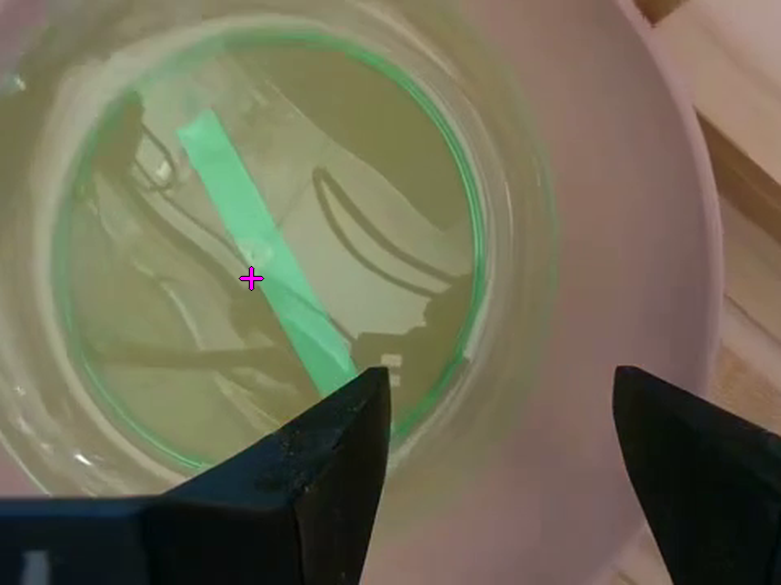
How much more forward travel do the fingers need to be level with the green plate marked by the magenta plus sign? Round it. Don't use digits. five centimetres
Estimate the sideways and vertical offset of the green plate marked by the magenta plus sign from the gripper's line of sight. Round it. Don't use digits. left by seven centimetres; up by one centimetre
